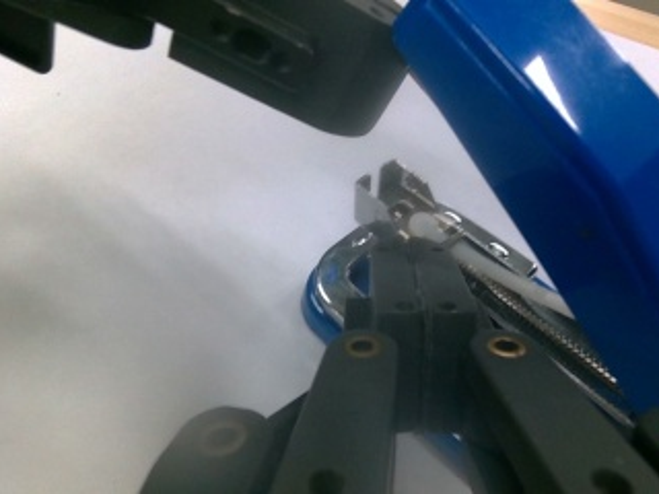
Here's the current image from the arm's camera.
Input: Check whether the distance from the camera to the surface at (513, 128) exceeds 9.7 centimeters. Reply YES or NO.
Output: NO.
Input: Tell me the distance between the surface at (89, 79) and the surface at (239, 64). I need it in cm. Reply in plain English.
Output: Around 19 centimeters.
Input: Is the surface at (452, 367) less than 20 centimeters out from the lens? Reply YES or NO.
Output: YES.
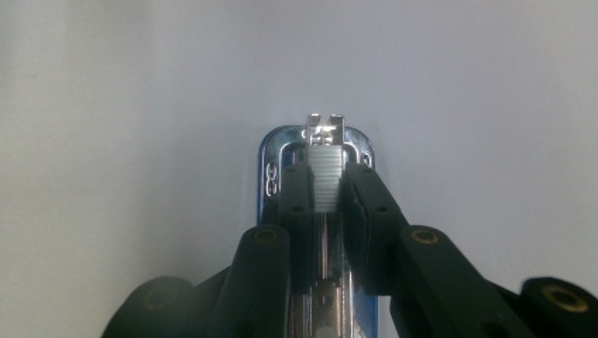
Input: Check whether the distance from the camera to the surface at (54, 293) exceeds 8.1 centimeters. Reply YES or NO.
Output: YES.
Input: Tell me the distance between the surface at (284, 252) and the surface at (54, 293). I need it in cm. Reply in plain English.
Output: Around 14 centimeters.
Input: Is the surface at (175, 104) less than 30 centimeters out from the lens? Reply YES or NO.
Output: YES.
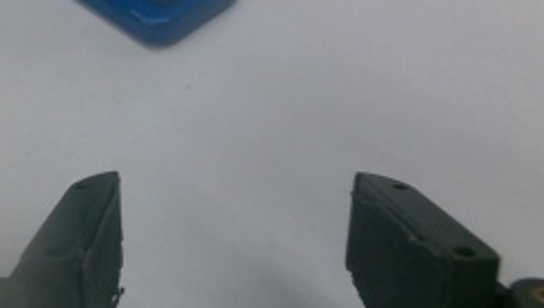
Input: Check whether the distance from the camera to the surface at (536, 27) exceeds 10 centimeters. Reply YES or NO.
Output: YES.
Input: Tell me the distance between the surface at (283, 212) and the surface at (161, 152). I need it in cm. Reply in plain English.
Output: Around 4 centimeters.
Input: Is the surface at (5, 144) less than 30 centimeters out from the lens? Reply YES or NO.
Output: YES.
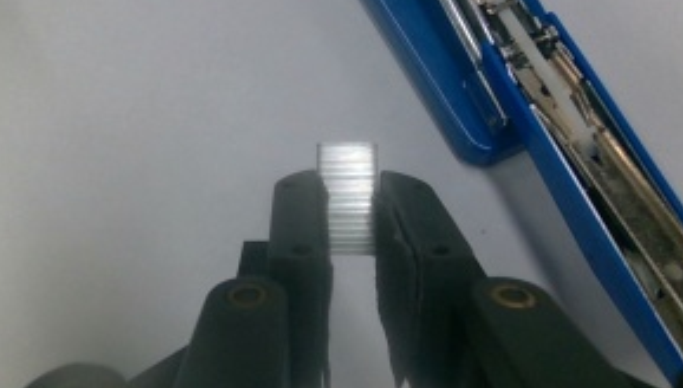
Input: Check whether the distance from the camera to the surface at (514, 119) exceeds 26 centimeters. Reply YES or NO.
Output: NO.
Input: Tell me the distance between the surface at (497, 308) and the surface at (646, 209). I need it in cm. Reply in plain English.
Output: Around 10 centimeters.
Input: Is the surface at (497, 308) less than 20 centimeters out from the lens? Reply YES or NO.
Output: YES.
